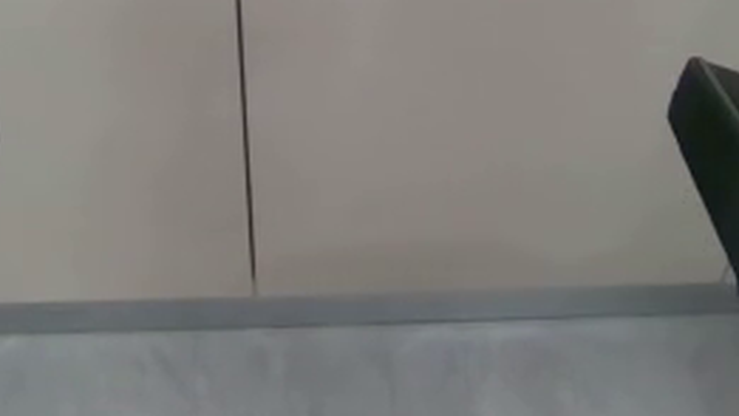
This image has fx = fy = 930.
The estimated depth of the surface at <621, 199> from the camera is 74 cm.
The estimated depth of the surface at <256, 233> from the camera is 73 cm.
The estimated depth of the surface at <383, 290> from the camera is 79 cm.
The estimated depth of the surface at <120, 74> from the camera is 61 cm.
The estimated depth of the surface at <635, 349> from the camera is 90 cm.
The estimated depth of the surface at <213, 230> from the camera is 72 cm.
